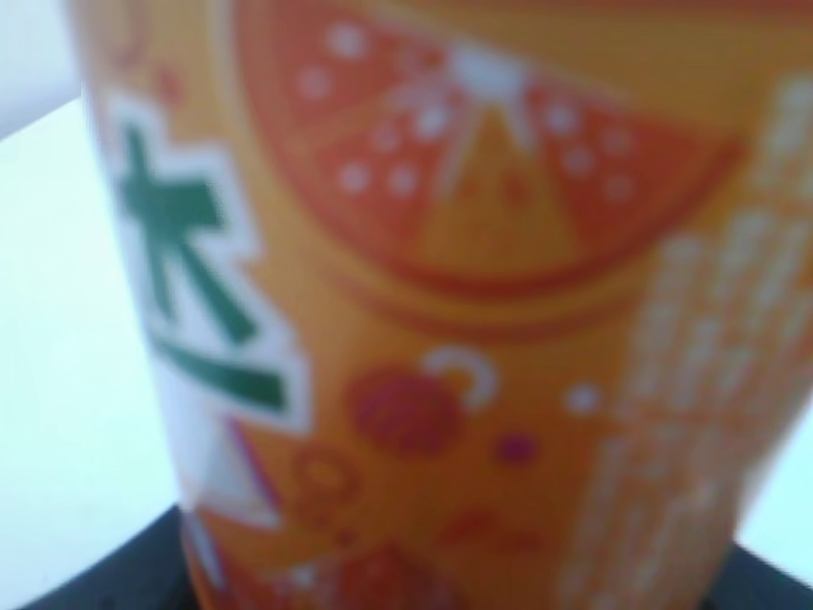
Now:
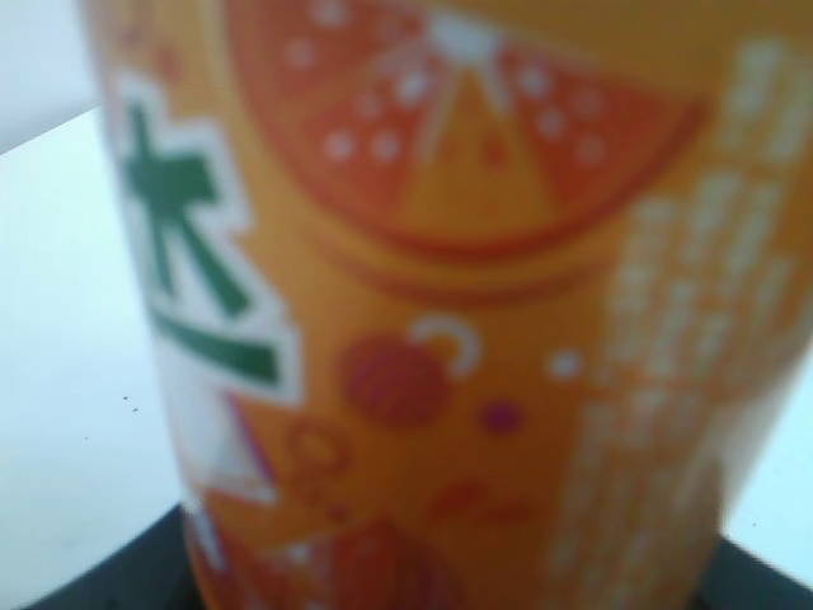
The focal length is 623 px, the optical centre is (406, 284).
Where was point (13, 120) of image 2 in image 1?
[41, 111]
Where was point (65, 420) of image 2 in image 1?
[115, 380]
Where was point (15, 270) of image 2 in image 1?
[60, 253]
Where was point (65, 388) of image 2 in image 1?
[113, 355]
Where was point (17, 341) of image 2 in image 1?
[68, 315]
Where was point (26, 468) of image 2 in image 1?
[87, 418]
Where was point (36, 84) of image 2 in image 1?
[61, 77]
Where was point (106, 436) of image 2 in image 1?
[150, 394]
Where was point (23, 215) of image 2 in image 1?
[60, 203]
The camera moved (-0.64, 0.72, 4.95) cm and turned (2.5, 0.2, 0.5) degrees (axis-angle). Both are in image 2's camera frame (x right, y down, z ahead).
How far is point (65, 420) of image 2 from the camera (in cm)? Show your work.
Same point in image 1: (115, 380)
Lens distortion: small
Corrected for the turn = (115, 380) rotated by (-2.5, -0.2, -0.5) degrees = (111, 411)
Disparity in x = 111 − 65 = 46 px
Pixels from centre = 111 − 406 = -295 px
Depth = (focal length × move right − pixels from centre × move ahead) / disparity = (623 × (-0.64) − (-295) × 4.95) / 46 = (-398.72 − (-1460.25)) / 46 = 1061.53 / 46 = 23.1 cm
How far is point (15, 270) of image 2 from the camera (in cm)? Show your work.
Same point in image 1: (60, 253)
Lens distortion: small
Corrected for the turn = (60, 253) rotated by (-2.5, -0.2, -0.5) degrees = (57, 283)
Disparity in x = 57 − 15 = 42 px
Pixels from centre = 57 − 406 = -349 px
Depth = (focal length × move right − pixels from centre × move ahead) / disparity = (623 × (-0.64) − (-349) × 4.95) / 42 = (-398.72 − (-1727.55)) / 42 = 1328.83 / 42 = 31.6 cm
